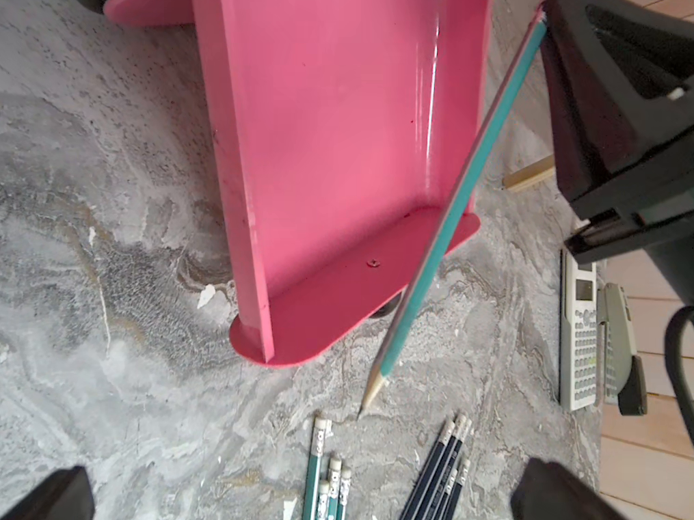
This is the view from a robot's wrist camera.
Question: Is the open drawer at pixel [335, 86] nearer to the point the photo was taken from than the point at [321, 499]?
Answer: Yes

